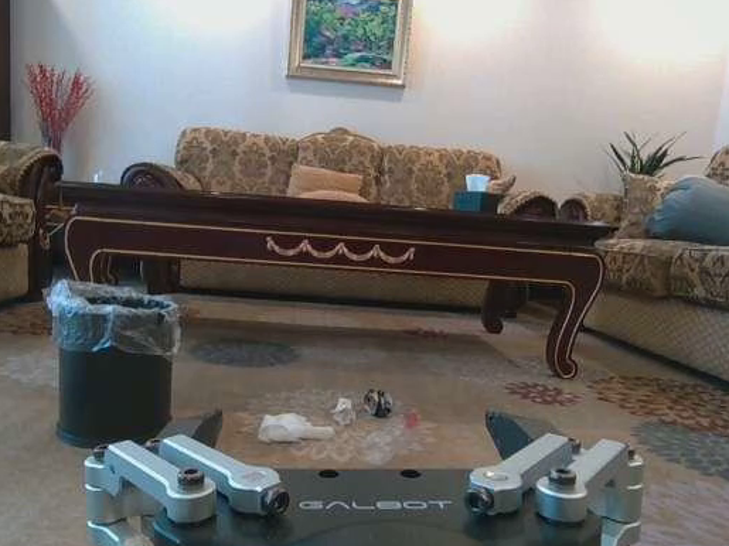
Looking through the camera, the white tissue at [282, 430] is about 4 ft away.
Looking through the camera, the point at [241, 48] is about 12 ft away.
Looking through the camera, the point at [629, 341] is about 8 ft away.
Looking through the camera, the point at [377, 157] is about 12 ft away.
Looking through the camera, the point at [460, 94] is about 13 ft away.
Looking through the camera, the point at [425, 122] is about 13 ft away.
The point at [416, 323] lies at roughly 9 ft from the camera.
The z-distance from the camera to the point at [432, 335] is 8 ft.
